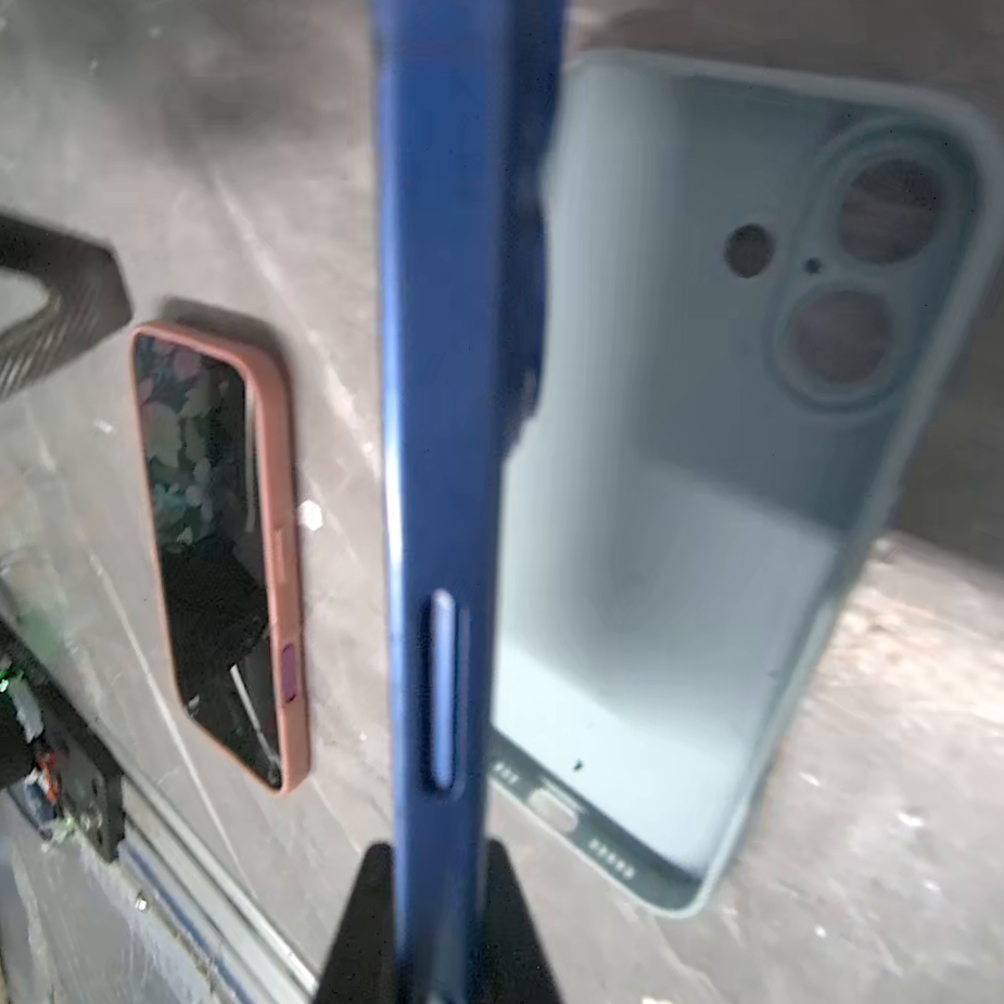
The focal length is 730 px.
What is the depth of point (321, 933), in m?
0.28
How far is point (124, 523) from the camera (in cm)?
31.0
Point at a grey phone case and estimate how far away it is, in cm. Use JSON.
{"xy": [775, 215], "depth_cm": 11.6}
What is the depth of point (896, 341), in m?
0.11
